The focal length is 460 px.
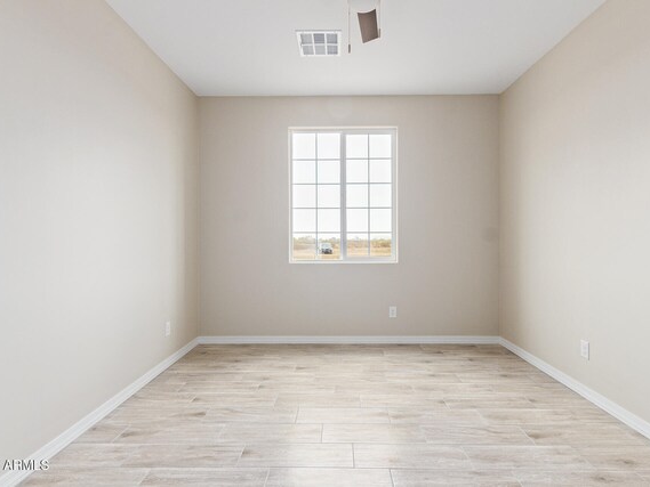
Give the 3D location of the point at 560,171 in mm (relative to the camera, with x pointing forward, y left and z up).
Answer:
(3684, -1893, 578)

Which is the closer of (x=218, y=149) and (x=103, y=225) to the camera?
(x=103, y=225)

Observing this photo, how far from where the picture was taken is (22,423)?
7.31ft

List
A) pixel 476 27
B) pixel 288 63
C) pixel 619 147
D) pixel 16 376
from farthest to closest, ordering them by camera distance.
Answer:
pixel 288 63
pixel 476 27
pixel 619 147
pixel 16 376

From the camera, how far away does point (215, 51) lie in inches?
152

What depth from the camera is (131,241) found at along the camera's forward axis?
3449 millimetres

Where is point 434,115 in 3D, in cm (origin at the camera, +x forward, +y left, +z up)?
(501, -119, 139)

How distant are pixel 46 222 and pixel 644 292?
335 centimetres

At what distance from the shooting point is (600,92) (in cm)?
311

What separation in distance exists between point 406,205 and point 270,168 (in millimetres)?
1539

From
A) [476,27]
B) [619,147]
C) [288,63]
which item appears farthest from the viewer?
[288,63]

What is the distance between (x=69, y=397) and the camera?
8.61ft

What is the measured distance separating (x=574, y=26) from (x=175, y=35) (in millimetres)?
3002

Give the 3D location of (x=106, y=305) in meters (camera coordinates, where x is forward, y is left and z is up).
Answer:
(3.06, 1.43, -0.40)

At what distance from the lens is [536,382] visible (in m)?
3.65

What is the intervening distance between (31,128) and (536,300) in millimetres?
3972

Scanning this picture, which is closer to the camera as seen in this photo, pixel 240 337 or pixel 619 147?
pixel 619 147

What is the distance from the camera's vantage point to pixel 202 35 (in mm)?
3573

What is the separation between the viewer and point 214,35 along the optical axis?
357 cm

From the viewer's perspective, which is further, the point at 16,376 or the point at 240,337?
the point at 240,337

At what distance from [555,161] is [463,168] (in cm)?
131

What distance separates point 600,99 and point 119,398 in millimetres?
3879

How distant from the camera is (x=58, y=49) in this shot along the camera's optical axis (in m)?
2.54
